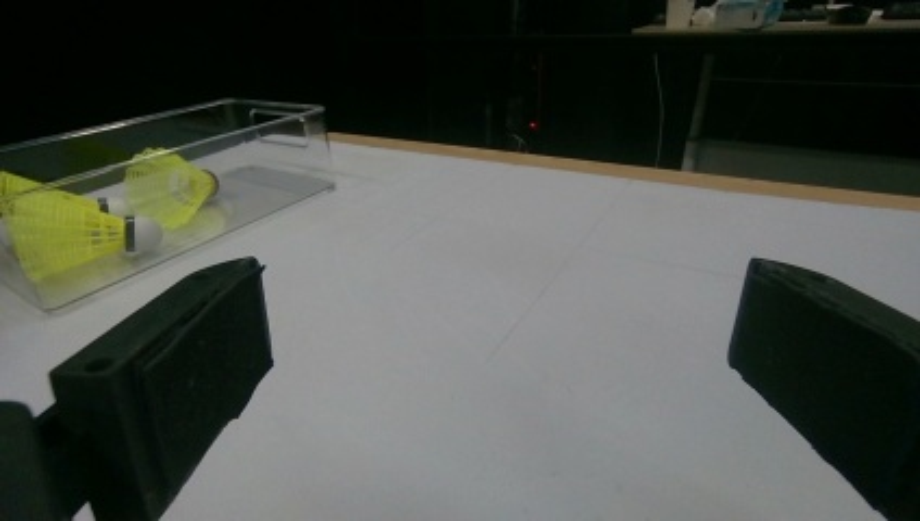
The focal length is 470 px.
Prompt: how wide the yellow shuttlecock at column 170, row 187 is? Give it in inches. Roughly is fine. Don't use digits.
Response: two inches

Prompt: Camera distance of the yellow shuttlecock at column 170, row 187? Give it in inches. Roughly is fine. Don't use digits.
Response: thirteen inches

